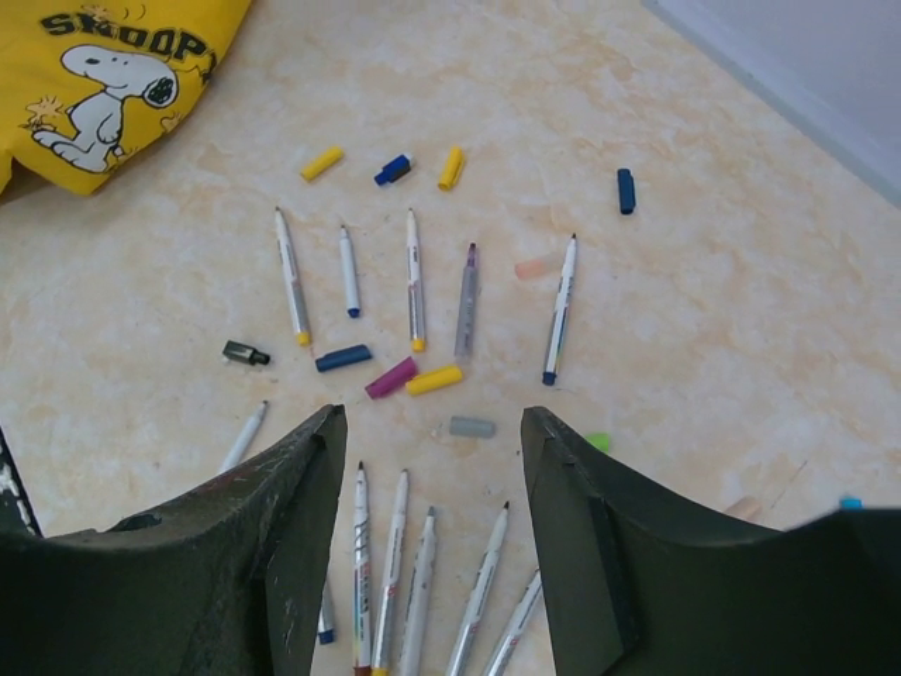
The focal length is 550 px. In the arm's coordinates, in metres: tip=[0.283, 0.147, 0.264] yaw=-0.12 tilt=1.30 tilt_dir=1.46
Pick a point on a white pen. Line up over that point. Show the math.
White pen: at (476, 602)
Going straight down, the gripper lands at: (439, 524)
Offset right in the picture ≈ 0.024 m
Offset up in the picture ≈ -0.048 m
Picture right, in the arm's axes = (cos(yaw), sin(yaw)) = (cos(-0.12), sin(-0.12)) = (0.993, -0.120)
Picture up, in the arm's axes = (-sin(yaw), cos(yaw)) = (0.120, 0.993)
Move = offset right · picture right + offset up · picture up = 0.024 · (0.993, -0.120) + (-0.048) · (0.120, 0.993) = (0.018, -0.051) m
Target = tip + move = (0.283, 0.147) + (0.018, -0.051) = (0.301, 0.096) m
Length of the move = √(0.018² + (-0.051)²) = 0.054 m
Lined up before moving (within 0.02 m)? 0.054 ≥ 0.02, so no
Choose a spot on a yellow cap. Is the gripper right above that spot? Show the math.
Yellow cap: at (445, 376)
Going straight down, the gripper lands at: (439, 524)
Offset right in the picture ≈ 0.003 m
Offset up in the picture ≈ 0.103 m
Picture right, in the arm's axes = (cos(yaw), sin(yaw)) = (cos(-0.12), sin(-0.12)) = (0.993, -0.120)
Picture up, in the arm's axes = (-sin(yaw), cos(yaw)) = (0.120, 0.993)
Move = offset right · picture right + offset up · picture up = 0.003 · (0.993, -0.120) + 0.103 · (0.120, 0.993) = (0.015, 0.102) m
Target = tip + move = (0.283, 0.147) + (0.015, 0.102) = (0.298, 0.249) m
Length of the move = √(0.015² + 0.102²) = 0.103 m
Lined up (within 0.02 m)? 0.103 ≥ 0.02, so no
